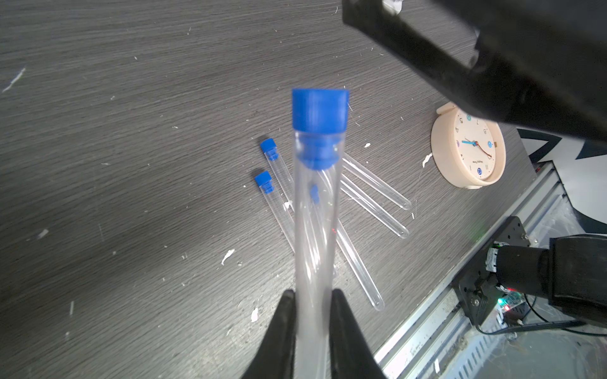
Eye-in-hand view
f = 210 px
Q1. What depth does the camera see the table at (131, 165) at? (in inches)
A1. approximately 7.3 in

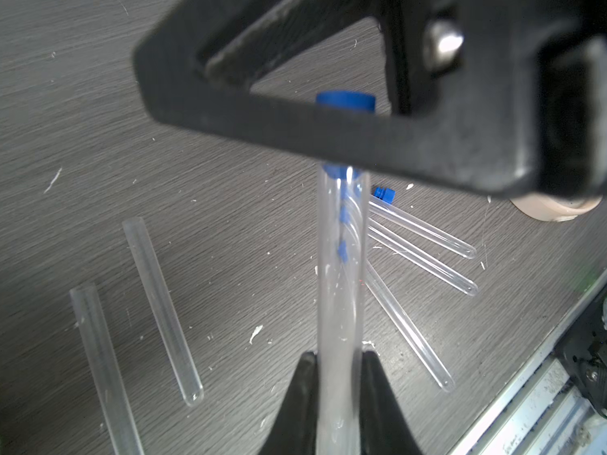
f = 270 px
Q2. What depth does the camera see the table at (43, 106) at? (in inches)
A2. approximately 10.7 in

